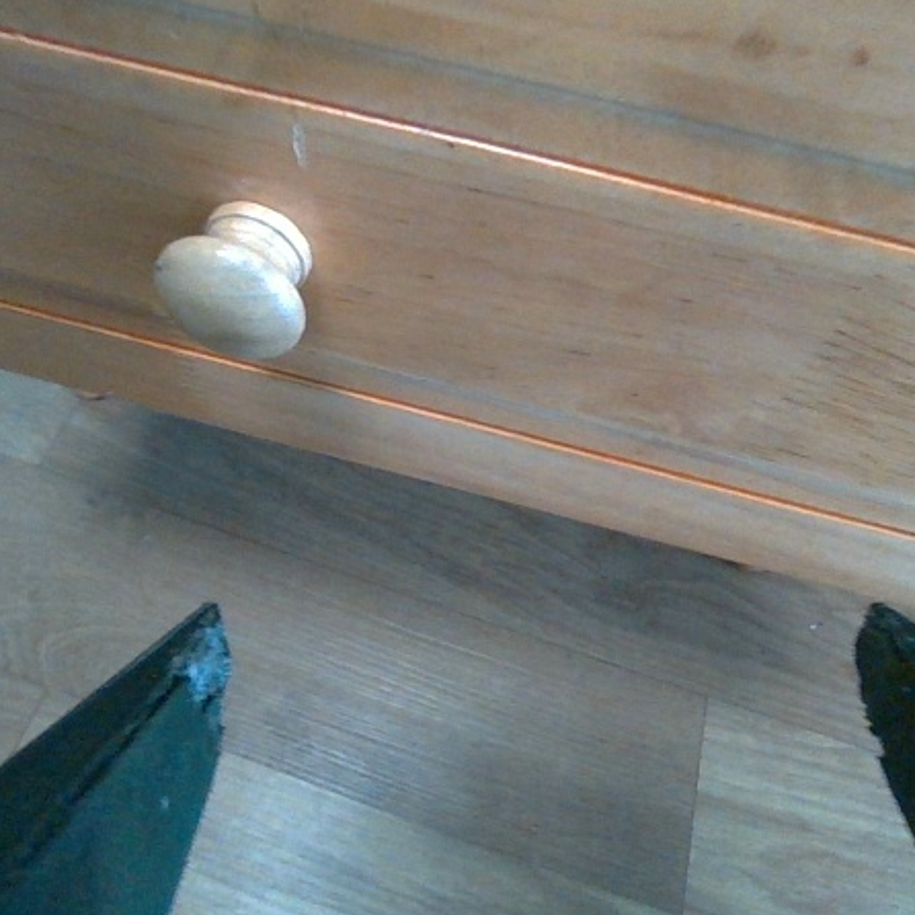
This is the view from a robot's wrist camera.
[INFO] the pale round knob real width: 2.6 centimetres
